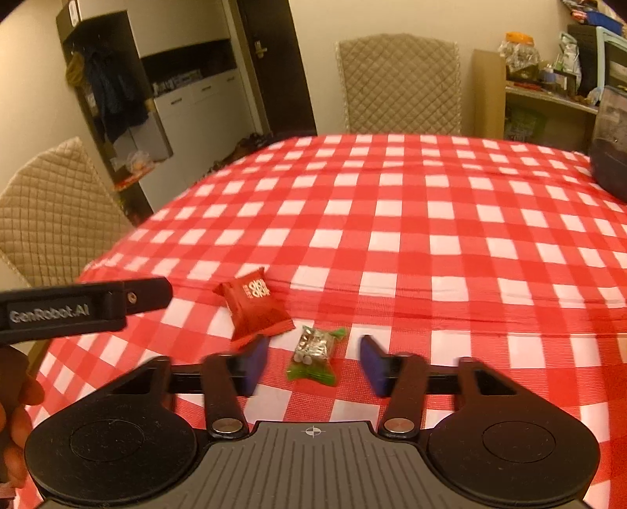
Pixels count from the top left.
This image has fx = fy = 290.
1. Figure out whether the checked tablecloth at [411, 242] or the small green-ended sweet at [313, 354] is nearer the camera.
small green-ended sweet
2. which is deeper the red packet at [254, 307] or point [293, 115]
point [293, 115]
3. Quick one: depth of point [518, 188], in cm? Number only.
28.0
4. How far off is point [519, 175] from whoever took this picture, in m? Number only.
0.300
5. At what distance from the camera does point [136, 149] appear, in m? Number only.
1.771
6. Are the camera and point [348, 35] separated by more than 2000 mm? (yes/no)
No.
